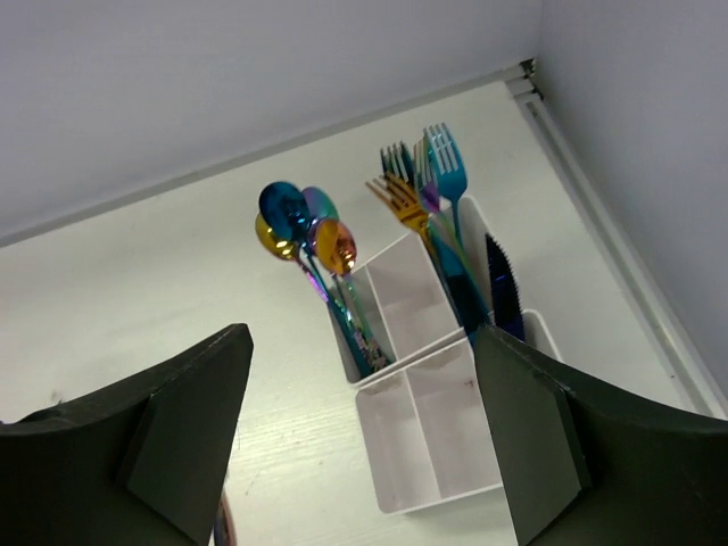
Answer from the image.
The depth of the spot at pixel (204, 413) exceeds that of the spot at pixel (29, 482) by 54 millimeters.
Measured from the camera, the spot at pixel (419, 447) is 390 millimeters away.
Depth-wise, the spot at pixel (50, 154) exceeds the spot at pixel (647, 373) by 195 millimeters.
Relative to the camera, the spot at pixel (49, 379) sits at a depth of 522 millimeters.
